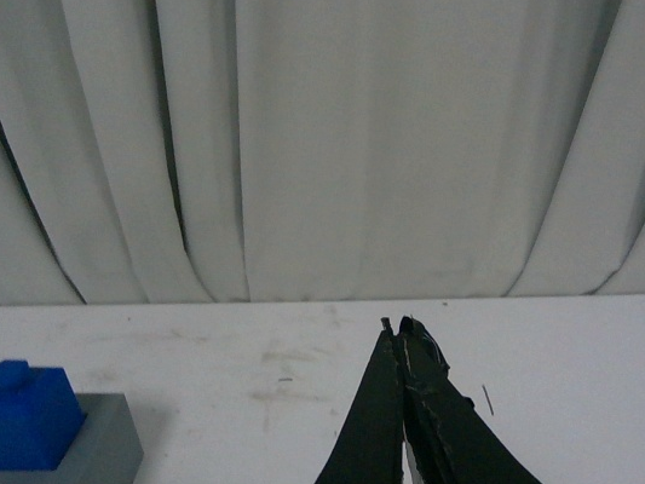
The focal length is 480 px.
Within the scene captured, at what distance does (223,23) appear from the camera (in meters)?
0.413

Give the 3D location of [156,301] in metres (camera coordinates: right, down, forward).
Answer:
(-0.214, 0.077, 0.632)

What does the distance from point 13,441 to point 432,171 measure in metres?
0.421

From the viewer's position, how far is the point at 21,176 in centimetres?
52.6

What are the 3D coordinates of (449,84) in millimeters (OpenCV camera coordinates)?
(121, -150, 449)

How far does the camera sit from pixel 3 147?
502 millimetres

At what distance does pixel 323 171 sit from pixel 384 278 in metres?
0.174

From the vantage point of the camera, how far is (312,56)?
431 millimetres

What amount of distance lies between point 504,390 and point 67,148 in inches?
20.15

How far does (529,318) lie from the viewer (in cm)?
59.1

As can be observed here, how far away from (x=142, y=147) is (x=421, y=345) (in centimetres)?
44.0

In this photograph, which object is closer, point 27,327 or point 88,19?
point 88,19

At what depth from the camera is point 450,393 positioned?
0.078 meters

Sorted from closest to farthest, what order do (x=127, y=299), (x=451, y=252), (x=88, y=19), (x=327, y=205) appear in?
(x=88, y=19), (x=327, y=205), (x=451, y=252), (x=127, y=299)

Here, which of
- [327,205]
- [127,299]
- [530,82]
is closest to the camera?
[530,82]

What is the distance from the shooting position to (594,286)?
61.5cm

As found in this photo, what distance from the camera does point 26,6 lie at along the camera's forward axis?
41.5cm

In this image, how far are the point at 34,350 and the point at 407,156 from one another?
0.478m

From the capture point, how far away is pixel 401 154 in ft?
1.612

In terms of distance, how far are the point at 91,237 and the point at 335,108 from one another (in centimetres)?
31.8

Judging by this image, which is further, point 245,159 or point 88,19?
point 245,159

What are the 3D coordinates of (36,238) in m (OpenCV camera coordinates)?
(-0.327, -0.004, 0.559)

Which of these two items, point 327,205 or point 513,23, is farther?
point 327,205
